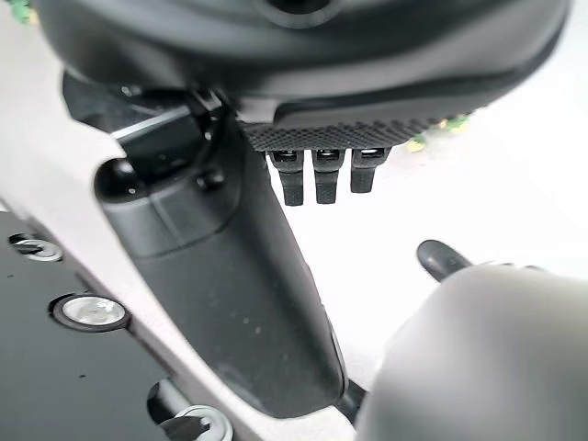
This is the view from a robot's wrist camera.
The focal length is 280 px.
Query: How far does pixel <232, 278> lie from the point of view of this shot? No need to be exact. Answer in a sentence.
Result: The distance between the lens and pixel <232, 278> is 0.08 metres.
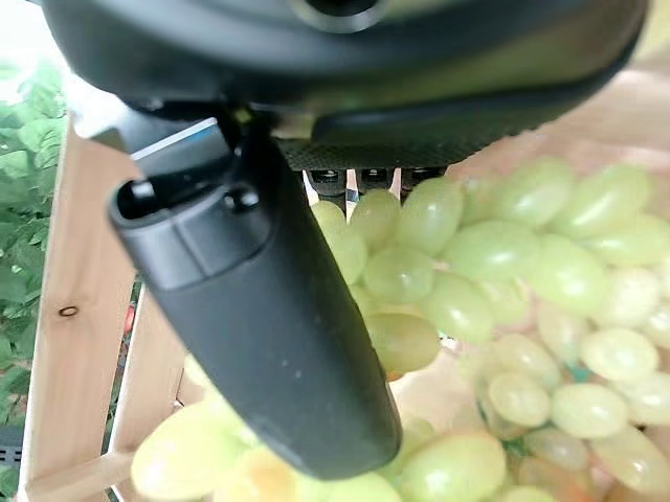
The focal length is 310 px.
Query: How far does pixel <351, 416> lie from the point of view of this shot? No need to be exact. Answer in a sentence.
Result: The distance between the lens and pixel <351, 416> is 0.07 metres.
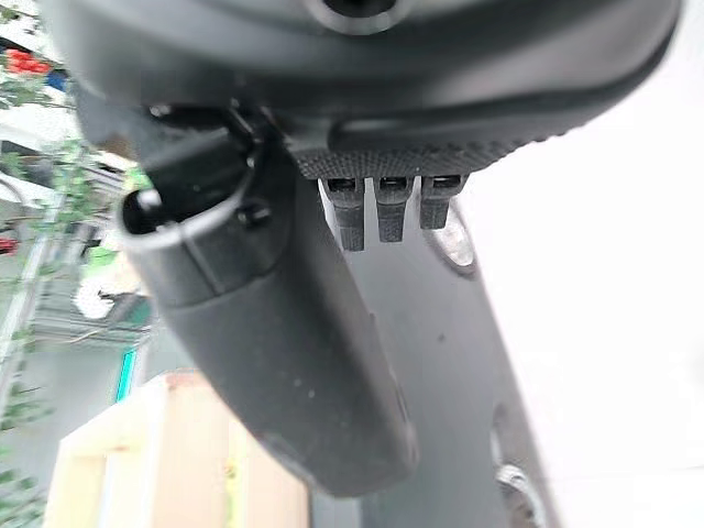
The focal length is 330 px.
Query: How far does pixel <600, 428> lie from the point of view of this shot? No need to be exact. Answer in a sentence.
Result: The distance between the lens and pixel <600, 428> is 0.49 metres.
